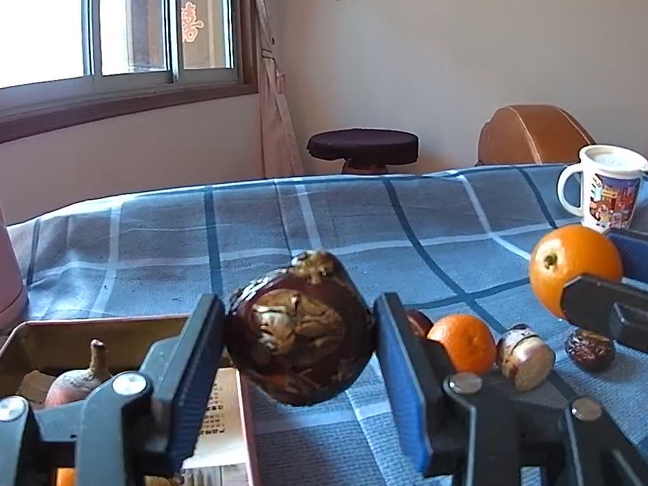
- A robot must reject the incorrect claim about distance to the camera. Which does it reject: the dark wrinkled fruit @ <300, 327> is nearer or the printed mug @ <611, 172> is nearer?
- the printed mug is nearer
- To set a cup at the far left of the pair in the image, next to which object should it go, the dark wrinkled fruit @ <300, 327> or the small orange fruit @ <467, 339>?
- the dark wrinkled fruit
- If you flipped this picture across its vertical axis, on which side of the small orange fruit @ <467, 339> would the dark wrinkled fruit @ <300, 327> be: right or left?
- right
